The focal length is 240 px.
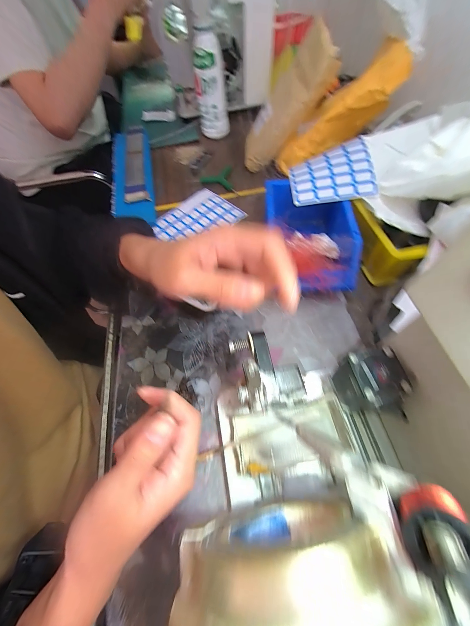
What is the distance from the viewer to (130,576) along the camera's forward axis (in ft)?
0.761

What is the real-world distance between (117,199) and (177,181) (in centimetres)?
13.3

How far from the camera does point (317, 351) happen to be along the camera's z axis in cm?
33.1

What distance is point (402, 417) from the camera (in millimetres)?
228

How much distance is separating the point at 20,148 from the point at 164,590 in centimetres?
93.6

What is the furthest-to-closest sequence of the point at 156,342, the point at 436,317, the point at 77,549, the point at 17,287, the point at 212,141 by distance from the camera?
the point at 212,141 → the point at 156,342 → the point at 17,287 → the point at 77,549 → the point at 436,317

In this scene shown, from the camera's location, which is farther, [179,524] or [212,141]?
[212,141]

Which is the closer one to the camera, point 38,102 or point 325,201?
point 325,201

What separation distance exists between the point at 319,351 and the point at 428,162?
11.04 inches

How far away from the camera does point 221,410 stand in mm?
283

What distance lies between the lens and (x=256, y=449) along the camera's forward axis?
0.838 ft

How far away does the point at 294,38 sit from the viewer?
736 millimetres

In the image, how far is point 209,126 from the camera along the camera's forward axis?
0.595 metres

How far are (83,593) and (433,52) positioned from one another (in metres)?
0.712

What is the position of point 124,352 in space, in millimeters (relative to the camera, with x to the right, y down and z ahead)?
(-157, 56, 345)

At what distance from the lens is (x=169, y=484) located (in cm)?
16.1

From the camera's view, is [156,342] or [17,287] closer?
[17,287]

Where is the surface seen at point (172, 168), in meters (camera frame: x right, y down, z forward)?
(-0.144, -0.337, 0.566)

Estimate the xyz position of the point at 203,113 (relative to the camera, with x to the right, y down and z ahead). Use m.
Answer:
(-0.074, -0.470, 0.573)

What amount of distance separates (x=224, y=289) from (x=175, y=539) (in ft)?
0.851

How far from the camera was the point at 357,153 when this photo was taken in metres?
0.379

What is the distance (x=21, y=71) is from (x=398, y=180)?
0.710 meters

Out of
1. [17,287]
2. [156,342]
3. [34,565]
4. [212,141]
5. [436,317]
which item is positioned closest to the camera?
[436,317]
